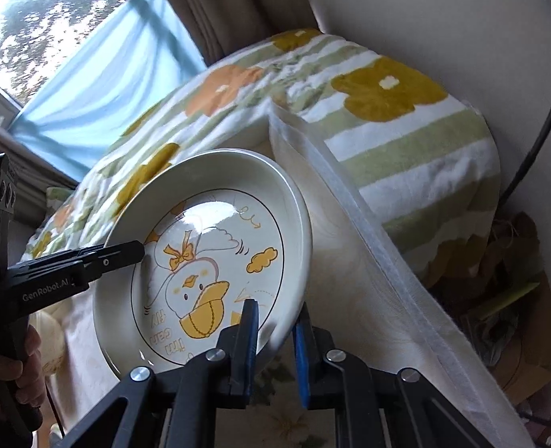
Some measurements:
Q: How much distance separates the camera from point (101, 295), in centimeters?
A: The camera is 14.6 cm from point (101, 295).
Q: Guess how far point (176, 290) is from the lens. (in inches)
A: I'd say 6.1 in.
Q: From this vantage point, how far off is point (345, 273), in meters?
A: Its depth is about 0.142 m.
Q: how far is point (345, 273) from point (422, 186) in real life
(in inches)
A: They're about 11.2 in apart.
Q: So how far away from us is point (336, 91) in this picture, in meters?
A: The camera is 0.489 m from point (336, 91).
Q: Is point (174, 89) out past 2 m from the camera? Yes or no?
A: No
